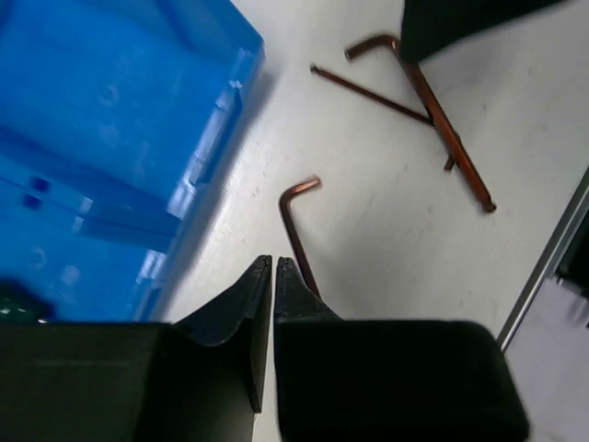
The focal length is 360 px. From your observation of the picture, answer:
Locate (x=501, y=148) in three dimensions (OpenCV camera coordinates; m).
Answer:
(0.186, -0.066, 0.311)

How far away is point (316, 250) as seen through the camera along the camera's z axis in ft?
1.021

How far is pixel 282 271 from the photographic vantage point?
124 mm

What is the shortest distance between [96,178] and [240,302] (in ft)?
0.765

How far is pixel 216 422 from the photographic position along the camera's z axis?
62mm

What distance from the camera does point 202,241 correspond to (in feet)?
1.015

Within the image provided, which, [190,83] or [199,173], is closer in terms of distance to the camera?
[199,173]

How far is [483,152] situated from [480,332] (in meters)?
0.325

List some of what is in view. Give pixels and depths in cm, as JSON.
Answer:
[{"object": "white tabletop", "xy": [368, 239], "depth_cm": 31.2}, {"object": "thin copper-brown L-shaped hex key", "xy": [293, 231], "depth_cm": 30.9}, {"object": "bright blue plastic bin", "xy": [121, 121], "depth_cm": 30.2}]

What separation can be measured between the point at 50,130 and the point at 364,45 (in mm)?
275

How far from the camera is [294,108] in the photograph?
1.007 ft

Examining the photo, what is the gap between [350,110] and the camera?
30.8 centimetres

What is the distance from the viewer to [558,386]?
12.50 inches

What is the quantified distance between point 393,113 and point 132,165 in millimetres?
226

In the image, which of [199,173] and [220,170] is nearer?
[199,173]

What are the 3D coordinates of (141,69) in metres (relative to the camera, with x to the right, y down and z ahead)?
(-0.123, -0.130, 0.300)

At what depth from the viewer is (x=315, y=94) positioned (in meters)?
0.307

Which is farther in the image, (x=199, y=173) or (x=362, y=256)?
(x=362, y=256)
